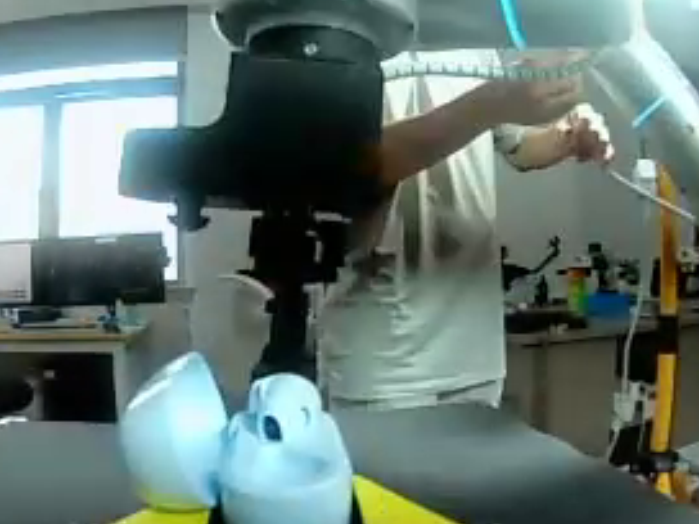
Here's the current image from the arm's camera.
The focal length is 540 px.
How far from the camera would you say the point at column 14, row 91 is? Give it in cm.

Close to 262.1 centimeters.

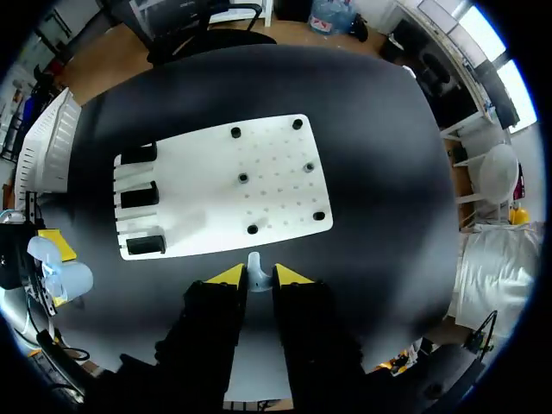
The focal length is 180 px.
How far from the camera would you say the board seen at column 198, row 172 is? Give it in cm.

Close to 21.5 centimeters.

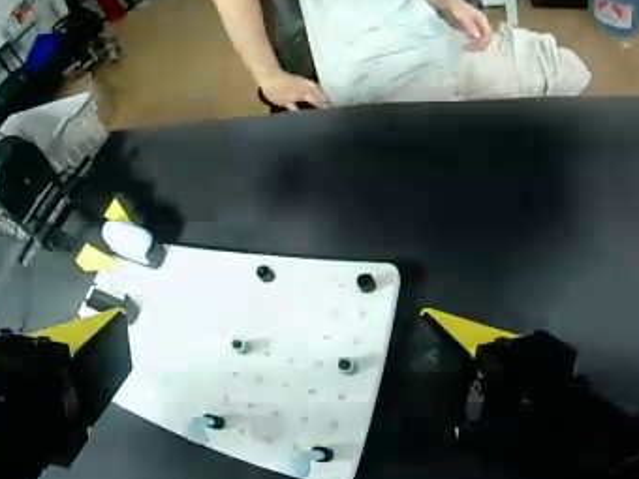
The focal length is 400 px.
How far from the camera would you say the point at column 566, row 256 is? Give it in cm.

Close to 24.7 centimeters.

